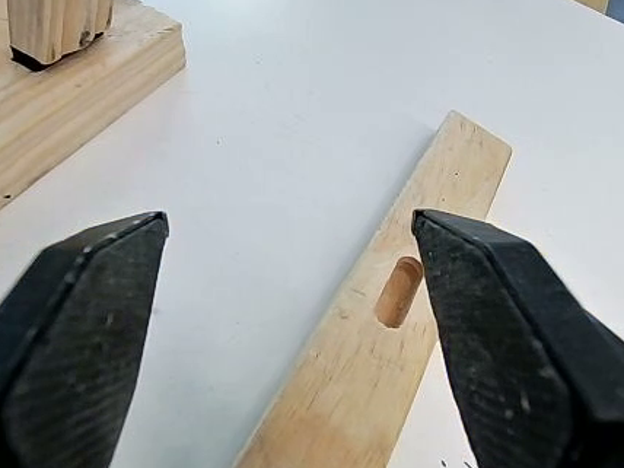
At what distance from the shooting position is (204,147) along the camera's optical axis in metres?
0.20

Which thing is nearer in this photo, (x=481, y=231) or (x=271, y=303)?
(x=481, y=231)

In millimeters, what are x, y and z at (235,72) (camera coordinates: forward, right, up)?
(235, -42, 88)

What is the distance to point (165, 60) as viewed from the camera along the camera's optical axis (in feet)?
0.69

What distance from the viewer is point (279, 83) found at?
0.780ft

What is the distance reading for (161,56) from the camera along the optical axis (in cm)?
20.6

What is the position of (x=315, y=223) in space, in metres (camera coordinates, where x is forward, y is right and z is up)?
(0.192, 0.001, 0.005)

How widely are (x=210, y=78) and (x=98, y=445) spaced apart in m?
0.20

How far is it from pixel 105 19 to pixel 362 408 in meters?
0.18

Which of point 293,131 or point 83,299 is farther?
point 293,131

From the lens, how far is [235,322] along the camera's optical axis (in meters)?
0.16

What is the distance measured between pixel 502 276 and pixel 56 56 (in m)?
0.18

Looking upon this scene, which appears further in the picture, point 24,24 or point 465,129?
point 465,129

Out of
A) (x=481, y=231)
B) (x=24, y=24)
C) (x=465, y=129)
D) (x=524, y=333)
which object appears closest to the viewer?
(x=524, y=333)

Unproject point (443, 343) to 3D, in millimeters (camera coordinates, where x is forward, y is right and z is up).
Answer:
(91, 26, -22)

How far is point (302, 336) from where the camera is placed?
16.2 centimetres

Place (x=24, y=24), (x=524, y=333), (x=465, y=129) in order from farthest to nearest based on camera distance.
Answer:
(x=465, y=129) → (x=24, y=24) → (x=524, y=333)

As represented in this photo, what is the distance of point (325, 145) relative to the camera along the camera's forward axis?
0.22 meters

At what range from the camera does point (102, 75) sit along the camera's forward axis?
17.9cm

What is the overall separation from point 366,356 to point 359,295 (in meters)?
0.02

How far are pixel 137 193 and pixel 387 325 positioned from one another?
112 mm

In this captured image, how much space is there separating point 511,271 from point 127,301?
6.6 centimetres

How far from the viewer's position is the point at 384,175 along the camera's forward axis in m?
0.22
